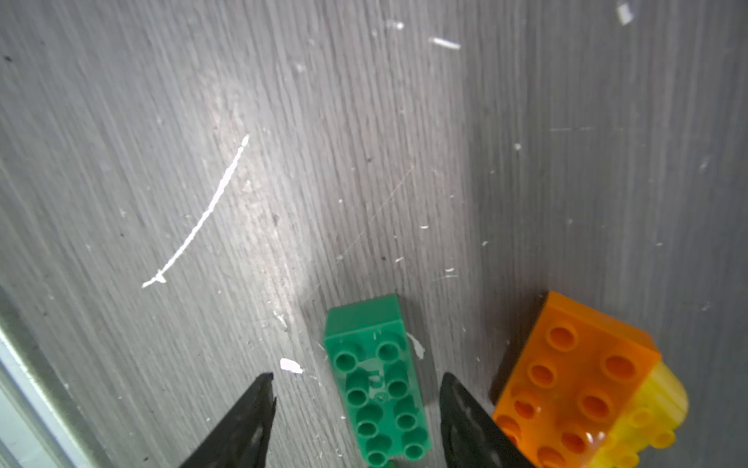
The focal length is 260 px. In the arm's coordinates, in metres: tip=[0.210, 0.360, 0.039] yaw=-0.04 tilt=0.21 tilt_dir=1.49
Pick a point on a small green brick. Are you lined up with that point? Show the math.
Small green brick: pixel (367, 346)
Going straight down, the gripper lands at: (362, 376)
Gap right in the image ≈ 0.003 m
Gap up in the image ≈ 0.011 m
Image right, in the arm's axes = (cos(yaw), sin(yaw)) = (cos(-0.04), sin(-0.04)) = (0.999, -0.040)
Image up, in the arm's axes = (-sin(yaw), cos(yaw)) = (0.040, 0.999)
Move = gap right × image right + gap up × image up = 0.003 × (0.999, -0.040) + 0.011 × (0.040, 0.999) = (0.003, 0.011) m
New position = tip + move = (0.210, 0.360) + (0.003, 0.011) = (0.213, 0.371) m
Length of the move = √(0.003² + 0.011²) = 0.011 m
Lined up (within 0.02 m)? 0.011 < 0.02, so yes
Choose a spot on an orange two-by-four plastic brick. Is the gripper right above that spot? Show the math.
Orange two-by-four plastic brick: pixel (585, 363)
Going straight down, the gripper lands at: (362, 376)
Gap right in the image ≈ 0.078 m
Gap up in the image ≈ 0.010 m
Image right, in the arm's axes = (cos(yaw), sin(yaw)) = (cos(-0.04), sin(-0.04)) = (0.999, -0.040)
Image up, in the arm's axes = (-sin(yaw), cos(yaw)) = (0.040, 0.999)
Move = gap right × image right + gap up × image up = 0.078 × (0.999, -0.040) + 0.010 × (0.040, 0.999) = (0.078, 0.007) m
New position = tip + move = (0.210, 0.360) + (0.078, 0.007) = (0.288, 0.367) m
Length of the move = √(0.078² + 0.007²) = 0.078 m
Lined up (within 0.02 m)? 0.078 ≥ 0.02, so no
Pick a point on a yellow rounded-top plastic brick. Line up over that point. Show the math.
Yellow rounded-top plastic brick: pixel (655, 410)
Going straight down, the gripper lands at: (362, 376)
Gap right in the image ≈ 0.119 m
Gap up in the image ≈ -0.016 m
Image right, in the arm's axes = (cos(yaw), sin(yaw)) = (cos(-0.04), sin(-0.04)) = (0.999, -0.040)
Image up, in the arm's axes = (-sin(yaw), cos(yaw)) = (0.040, 0.999)
Move = gap right × image right + gap up × image up = 0.119 × (0.999, -0.040) + (-0.016) × (0.040, 0.999) = (0.118, -0.021) m
New position = tip + move = (0.210, 0.360) + (0.118, -0.021) = (0.328, 0.339) m
Length of the move = √(0.118² + (-0.021)²) = 0.120 m
Lined up before the move (within 0.02 m)? 0.120 ≥ 0.02, so no
